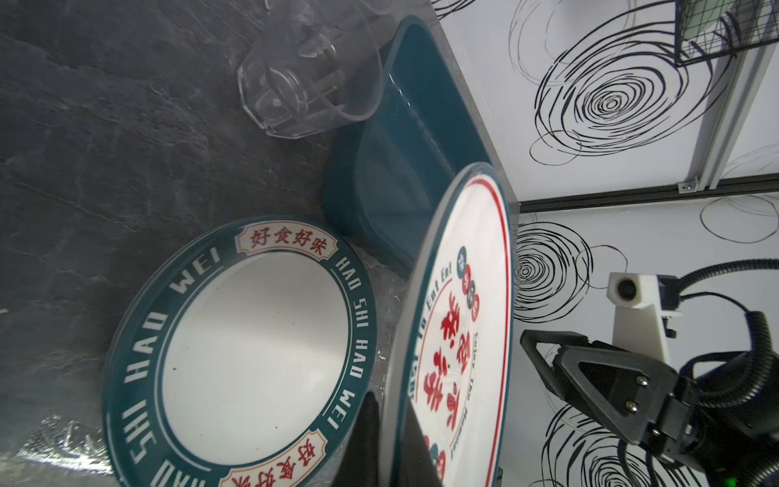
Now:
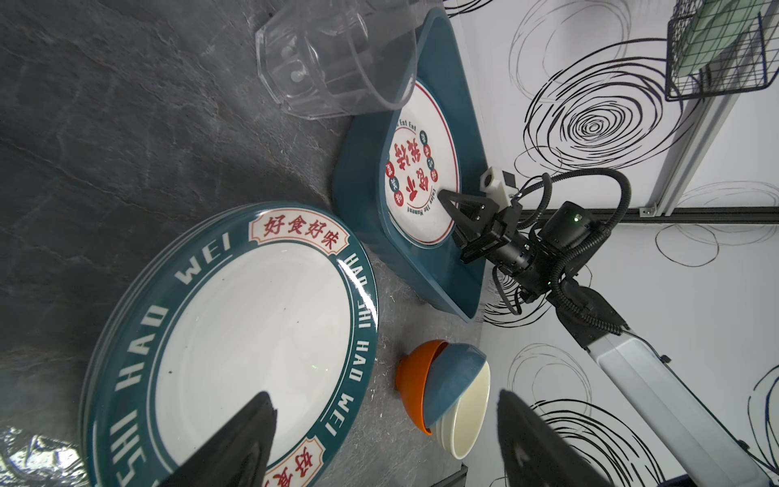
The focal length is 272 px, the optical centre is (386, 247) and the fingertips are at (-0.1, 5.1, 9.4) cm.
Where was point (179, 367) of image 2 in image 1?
[183, 365]
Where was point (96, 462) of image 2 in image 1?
[111, 441]
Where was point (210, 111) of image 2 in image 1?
[200, 144]
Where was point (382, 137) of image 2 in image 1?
[356, 148]
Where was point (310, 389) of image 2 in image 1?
[312, 385]
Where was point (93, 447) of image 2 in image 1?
[108, 429]
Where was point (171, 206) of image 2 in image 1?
[171, 229]
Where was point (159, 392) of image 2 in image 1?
[166, 385]
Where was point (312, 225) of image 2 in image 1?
[298, 234]
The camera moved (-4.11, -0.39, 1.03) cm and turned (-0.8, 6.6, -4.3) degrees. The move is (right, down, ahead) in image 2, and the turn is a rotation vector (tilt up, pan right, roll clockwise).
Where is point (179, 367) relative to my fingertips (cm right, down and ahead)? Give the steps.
Match in image 1: (183, 365)
Lens distortion: small
Corrected for the turn = (183, 365) rotated by (0.8, -6.6, 4.3) degrees = (121, 354)
Parallax in x = 121 − 179 = -58 px
Pixels from centre = 121 − 386 = -265 px
Depth = (focal length × move right − pixels from centre × move ahead) ÷ parallax = (272 × (-4.11) − (-265) × 1.03) ÷ (-58) = (-1117.92 − (-272.95)) ÷ (-58) = -844.97 ÷ (-58) = 14.6 cm
Right of the camera ≈ -11.1 cm
Down from the camera ≈ 6.0 cm
Offset = (right, down, depth) − fingertips = (-11.1, 6.0, 14.6) − (-0.1, 5.1, 9.4) = (-11.0, 0.9, 5.2) cm
Between the fingers? no
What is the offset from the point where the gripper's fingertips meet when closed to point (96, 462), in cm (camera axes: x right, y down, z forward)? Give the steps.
Match in image 1: (111, 441)
Lens distortion: small
Corrected for the turn = (111, 441) rotated by (0.8, -6.6, 4.3) degrees = (26, 437)
Parallax in x = 26 − 96 = -70 px
Pixels from centre = 26 − 386 = -360 px
Depth = (focal length × move right − pixels from centre × move ahead) ÷ parallax = (272 × (-4.11) − (-360) × 1.03) ÷ (-70) = (-1117.92 − (-370.8)) ÷ (-70) = -747.12 ÷ (-70) = 10.7 cm
Right of the camera ≈ -11.5 cm
Down from the camera ≈ 7.9 cm
Offset = (right, down, depth) − fingertips = (-11.5, 7.9, 10.7) − (-0.1, 5.1, 9.4) = (-11.4, 2.8, 1.3) cm
Between the fingers? no
